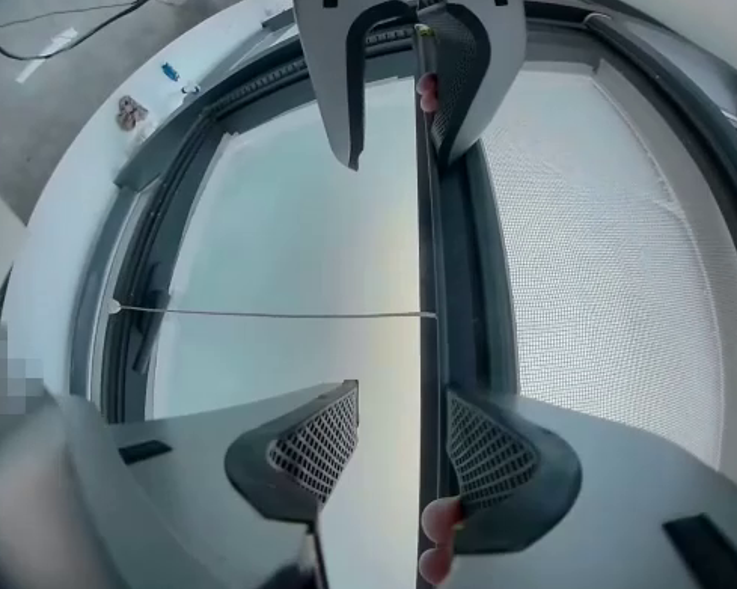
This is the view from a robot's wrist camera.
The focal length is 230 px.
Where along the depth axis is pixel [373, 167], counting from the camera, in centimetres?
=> Roughly 25.7 centimetres.
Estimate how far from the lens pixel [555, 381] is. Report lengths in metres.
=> Depth: 0.143 metres.
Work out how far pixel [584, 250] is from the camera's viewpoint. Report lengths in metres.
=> Roughly 0.152 metres.
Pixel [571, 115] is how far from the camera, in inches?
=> Estimated at 7.0 inches.
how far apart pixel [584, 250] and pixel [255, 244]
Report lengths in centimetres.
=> Approximately 37.7 centimetres.
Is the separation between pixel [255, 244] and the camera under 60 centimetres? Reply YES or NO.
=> YES
